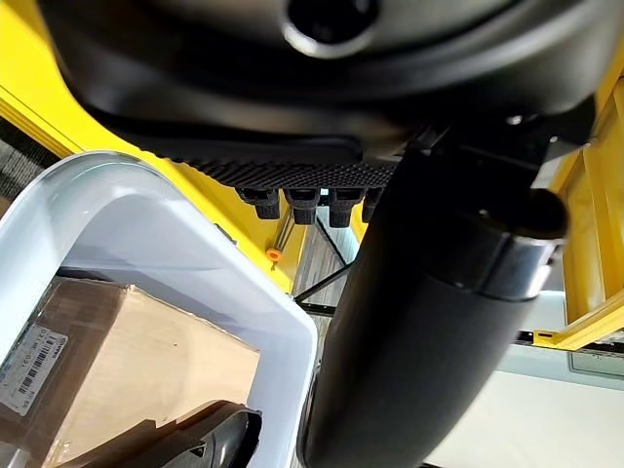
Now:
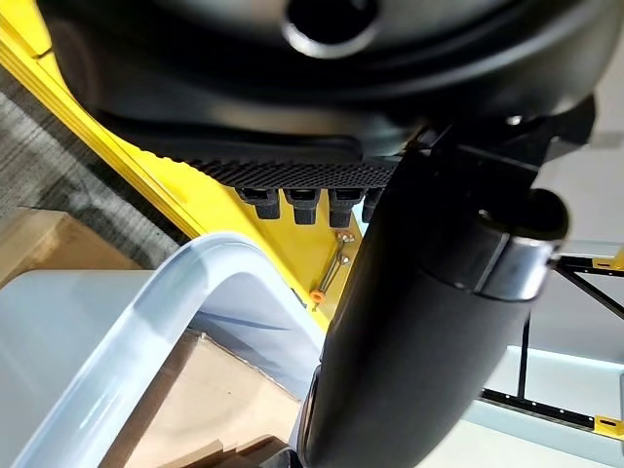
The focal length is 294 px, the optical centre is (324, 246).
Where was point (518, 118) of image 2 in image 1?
on the gripper
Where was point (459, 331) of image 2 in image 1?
on the gripper
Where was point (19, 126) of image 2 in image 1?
out of view
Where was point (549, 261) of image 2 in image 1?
on the gripper
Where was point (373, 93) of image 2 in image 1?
on the gripper
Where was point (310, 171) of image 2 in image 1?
on the gripper
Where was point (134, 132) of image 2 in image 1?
on the gripper
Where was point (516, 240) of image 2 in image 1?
on the gripper
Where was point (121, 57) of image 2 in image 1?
on the gripper
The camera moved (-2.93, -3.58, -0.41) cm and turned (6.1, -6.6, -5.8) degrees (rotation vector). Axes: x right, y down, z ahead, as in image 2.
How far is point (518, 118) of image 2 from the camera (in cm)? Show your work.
In image 1: it moves with the camera, so can't triangulate
Depth by eye ≈ 4.9 cm
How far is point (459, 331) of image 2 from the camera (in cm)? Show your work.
In image 1: it moves with the camera, so can't triangulate
Depth by eye ≈ 5.6 cm
